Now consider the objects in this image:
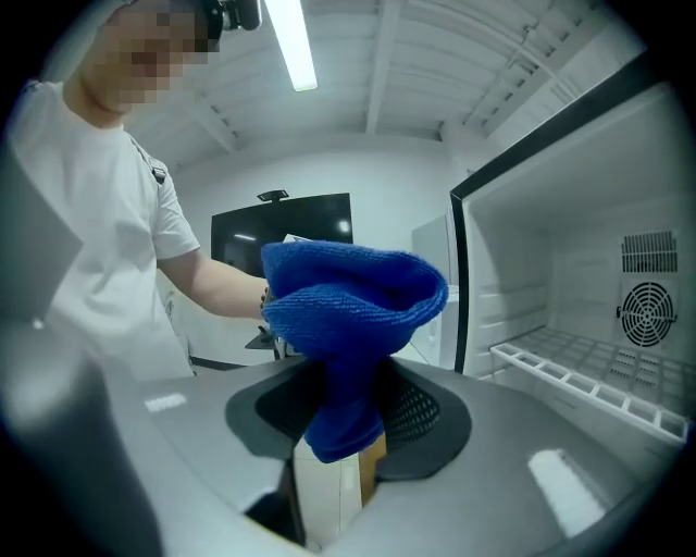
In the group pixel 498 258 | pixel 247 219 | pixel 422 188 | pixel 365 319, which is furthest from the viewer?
pixel 422 188

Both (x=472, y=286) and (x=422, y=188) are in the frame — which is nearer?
(x=472, y=286)

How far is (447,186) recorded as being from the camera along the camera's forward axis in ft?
5.182

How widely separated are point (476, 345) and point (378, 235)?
1.476 meters

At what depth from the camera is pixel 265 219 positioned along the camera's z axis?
1.206 meters

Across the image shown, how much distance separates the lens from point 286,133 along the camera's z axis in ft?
5.236

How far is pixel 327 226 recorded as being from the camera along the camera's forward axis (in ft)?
3.926

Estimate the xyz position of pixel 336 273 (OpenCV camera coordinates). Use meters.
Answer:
(-0.008, -0.001, 0.084)

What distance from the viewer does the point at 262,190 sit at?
62.88 inches

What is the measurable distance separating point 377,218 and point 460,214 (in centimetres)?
147.4

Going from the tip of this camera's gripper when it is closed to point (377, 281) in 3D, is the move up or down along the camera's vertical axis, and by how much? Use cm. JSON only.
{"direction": "up", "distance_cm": 5.0}

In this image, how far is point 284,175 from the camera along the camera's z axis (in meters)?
1.599

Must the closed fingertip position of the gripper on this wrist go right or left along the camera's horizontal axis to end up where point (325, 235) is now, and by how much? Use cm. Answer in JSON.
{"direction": "left", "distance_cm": 18.3}

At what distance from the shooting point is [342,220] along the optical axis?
3.920 ft

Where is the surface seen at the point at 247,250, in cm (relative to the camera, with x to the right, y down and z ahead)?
(-84.0, -19.4, 119.7)

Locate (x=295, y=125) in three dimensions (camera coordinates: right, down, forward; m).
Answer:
(-0.668, -1.779, 1.506)

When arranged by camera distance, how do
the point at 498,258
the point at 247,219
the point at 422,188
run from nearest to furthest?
the point at 498,258 < the point at 247,219 < the point at 422,188

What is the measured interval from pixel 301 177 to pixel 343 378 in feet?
6.391

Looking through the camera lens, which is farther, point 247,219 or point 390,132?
point 390,132

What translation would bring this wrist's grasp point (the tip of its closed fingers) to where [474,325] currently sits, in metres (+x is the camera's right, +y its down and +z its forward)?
(0.165, 0.012, 0.070)

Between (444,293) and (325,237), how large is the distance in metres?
1.180

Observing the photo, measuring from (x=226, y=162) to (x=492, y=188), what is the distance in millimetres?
2705

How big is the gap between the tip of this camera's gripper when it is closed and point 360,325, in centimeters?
4.6

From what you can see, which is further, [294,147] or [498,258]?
[294,147]

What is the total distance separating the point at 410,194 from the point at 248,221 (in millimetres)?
1578

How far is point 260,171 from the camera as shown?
160.2 cm

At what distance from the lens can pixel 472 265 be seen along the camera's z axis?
17.7 centimetres
